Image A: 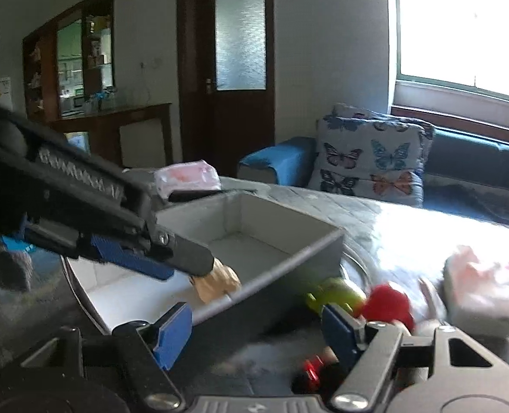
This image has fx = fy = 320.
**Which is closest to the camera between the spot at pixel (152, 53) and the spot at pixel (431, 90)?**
spot at pixel (431, 90)

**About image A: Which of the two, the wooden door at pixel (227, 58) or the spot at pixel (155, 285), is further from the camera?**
wooden door at pixel (227, 58)

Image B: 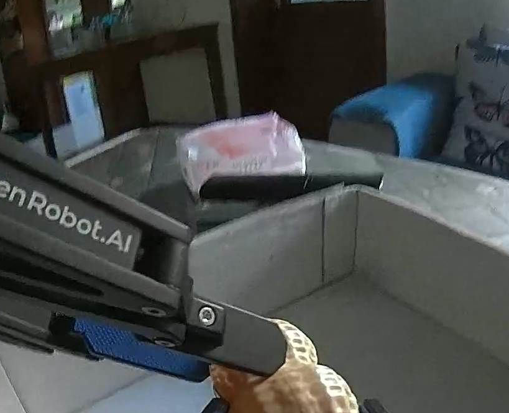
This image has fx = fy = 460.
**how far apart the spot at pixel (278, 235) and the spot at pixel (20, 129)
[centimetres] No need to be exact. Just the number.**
410

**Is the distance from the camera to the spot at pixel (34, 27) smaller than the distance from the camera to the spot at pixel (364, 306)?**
no

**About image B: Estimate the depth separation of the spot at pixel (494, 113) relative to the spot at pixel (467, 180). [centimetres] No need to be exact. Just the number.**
85

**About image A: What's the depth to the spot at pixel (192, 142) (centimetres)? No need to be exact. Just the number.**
266

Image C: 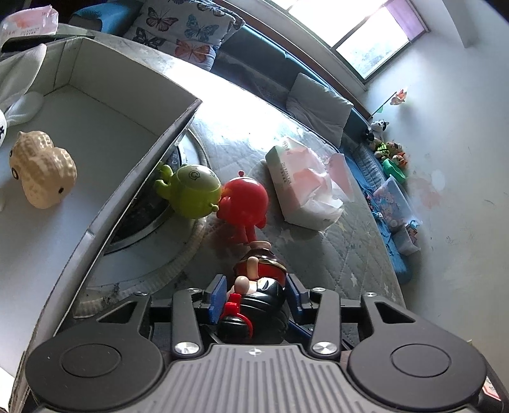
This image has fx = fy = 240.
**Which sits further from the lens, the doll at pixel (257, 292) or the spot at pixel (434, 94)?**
spot at pixel (434, 94)

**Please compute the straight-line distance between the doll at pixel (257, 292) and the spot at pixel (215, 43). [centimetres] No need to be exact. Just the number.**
155

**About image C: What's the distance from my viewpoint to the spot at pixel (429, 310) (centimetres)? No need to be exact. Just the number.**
141

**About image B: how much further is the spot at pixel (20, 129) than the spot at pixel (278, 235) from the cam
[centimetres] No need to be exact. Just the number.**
345

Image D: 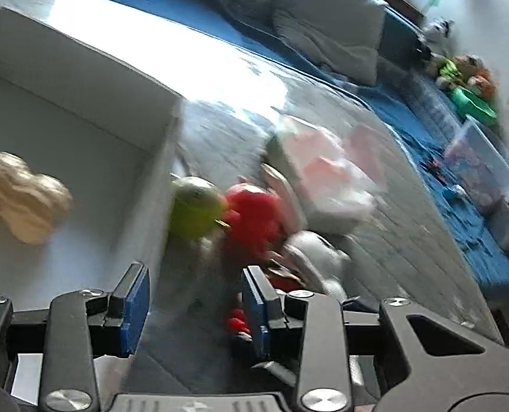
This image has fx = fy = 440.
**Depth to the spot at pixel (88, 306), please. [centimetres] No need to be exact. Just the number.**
10

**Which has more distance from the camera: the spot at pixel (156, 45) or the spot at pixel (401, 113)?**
spot at pixel (401, 113)

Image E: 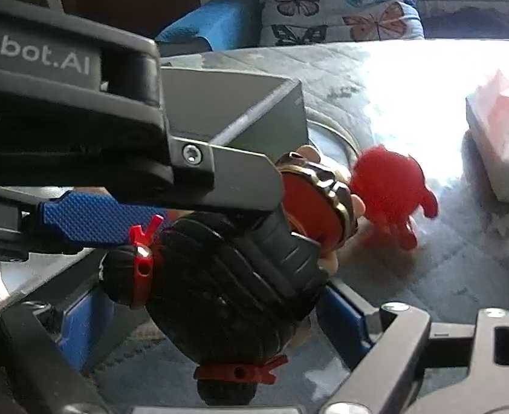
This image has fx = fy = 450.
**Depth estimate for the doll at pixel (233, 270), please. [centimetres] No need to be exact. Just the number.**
12

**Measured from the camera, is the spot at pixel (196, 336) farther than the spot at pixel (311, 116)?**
no

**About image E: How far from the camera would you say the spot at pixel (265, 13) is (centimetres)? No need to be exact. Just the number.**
159

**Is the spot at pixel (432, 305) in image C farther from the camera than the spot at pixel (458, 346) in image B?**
yes

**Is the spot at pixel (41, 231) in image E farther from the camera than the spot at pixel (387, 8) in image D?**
no

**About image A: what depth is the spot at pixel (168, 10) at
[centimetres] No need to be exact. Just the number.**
227

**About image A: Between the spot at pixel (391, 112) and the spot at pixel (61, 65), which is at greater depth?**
spot at pixel (61, 65)

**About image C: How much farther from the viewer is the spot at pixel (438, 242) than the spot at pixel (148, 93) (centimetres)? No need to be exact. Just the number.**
129

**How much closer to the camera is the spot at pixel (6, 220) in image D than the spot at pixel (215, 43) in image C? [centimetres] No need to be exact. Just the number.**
91

